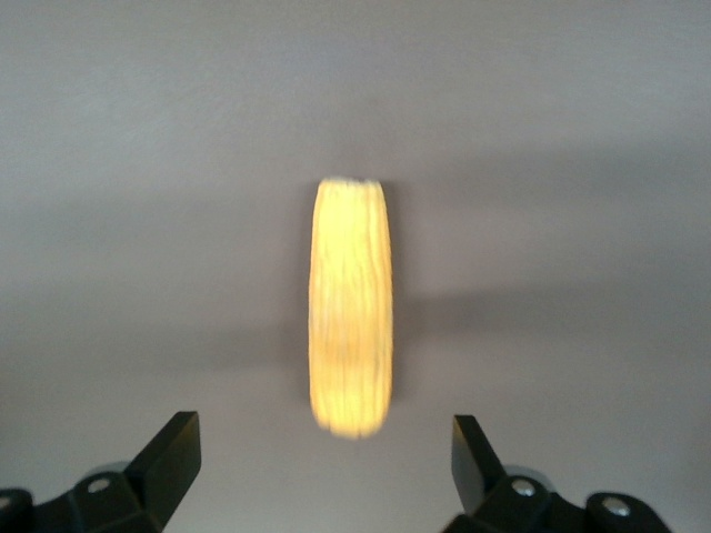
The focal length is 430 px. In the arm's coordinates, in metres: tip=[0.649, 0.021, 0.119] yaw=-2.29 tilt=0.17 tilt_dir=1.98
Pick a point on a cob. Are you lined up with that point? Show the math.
Cob: pixel (352, 305)
Where the gripper would land: (347, 336)
Gap right in the picture: about 0.003 m
Gap up in the picture: about 0.017 m
Picture right, in the arm's axes = (cos(yaw), sin(yaw)) = (cos(-2.29), sin(-2.29)) = (-0.659, -0.752)
Picture up, in the arm's axes = (-sin(yaw), cos(yaw)) = (0.752, -0.659)
Move = gap right * picture right + gap up * picture up = 0.003 * (-0.659, -0.752) + 0.017 * (0.752, -0.659) = (0.011, -0.013) m
New position = tip + move = (0.649, 0.021) + (0.011, -0.013) = (0.660, 0.008) m
Length of the move = sqrt(0.011^2 + (-0.013)^2) = 0.017 m
Lined up (within 0.02 m)? 0.017 < 0.02, so yes
